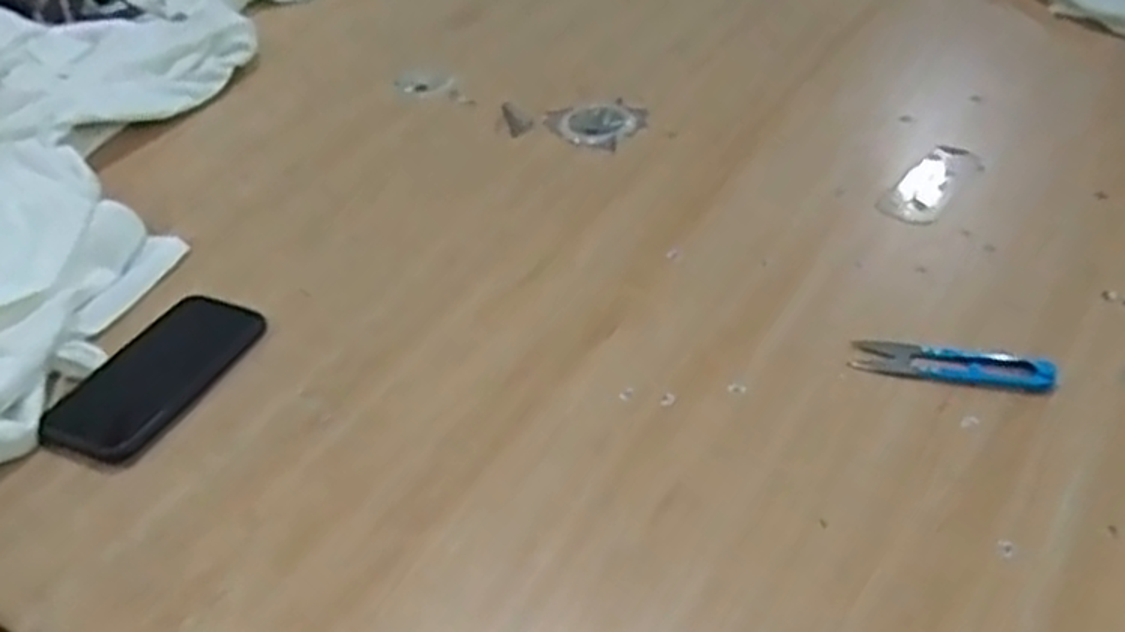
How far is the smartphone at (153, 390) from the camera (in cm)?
72.3
